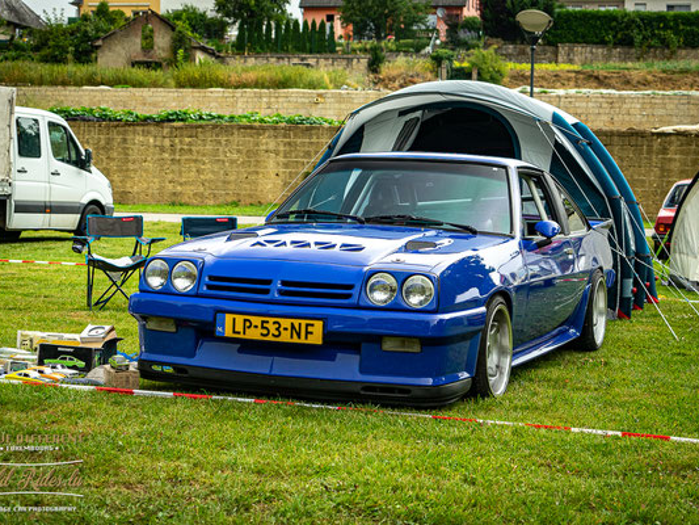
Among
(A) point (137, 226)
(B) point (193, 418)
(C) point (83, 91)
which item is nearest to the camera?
(B) point (193, 418)

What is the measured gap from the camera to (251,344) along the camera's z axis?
5.02 m

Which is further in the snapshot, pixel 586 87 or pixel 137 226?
pixel 586 87

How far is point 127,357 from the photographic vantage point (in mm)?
6164

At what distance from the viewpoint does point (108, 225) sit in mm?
9347

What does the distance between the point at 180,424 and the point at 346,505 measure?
4.32ft

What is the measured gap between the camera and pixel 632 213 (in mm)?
9962

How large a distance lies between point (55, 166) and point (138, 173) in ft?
38.7

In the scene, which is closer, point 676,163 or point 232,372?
point 232,372

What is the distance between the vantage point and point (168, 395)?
5.17 meters

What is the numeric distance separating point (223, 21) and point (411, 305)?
77.8 metres

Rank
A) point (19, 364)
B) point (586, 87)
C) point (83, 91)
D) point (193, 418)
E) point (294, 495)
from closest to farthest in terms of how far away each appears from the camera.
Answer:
point (294, 495) → point (193, 418) → point (19, 364) → point (83, 91) → point (586, 87)

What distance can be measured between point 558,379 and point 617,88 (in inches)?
1808

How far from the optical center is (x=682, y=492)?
3.85m

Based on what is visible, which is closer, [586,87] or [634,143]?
[634,143]

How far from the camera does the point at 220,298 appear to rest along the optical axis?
5033 millimetres

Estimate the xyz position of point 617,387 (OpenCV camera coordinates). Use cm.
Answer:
(177, 83, 621)

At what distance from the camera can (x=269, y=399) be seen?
5.16m

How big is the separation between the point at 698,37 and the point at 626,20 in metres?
4.95

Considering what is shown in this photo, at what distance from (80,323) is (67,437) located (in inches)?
153

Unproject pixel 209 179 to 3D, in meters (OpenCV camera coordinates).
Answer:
(-4.11, -2.44, 27.58)

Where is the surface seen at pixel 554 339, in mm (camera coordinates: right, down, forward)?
(1509, 566, 6926)

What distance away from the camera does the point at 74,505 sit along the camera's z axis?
3414 millimetres
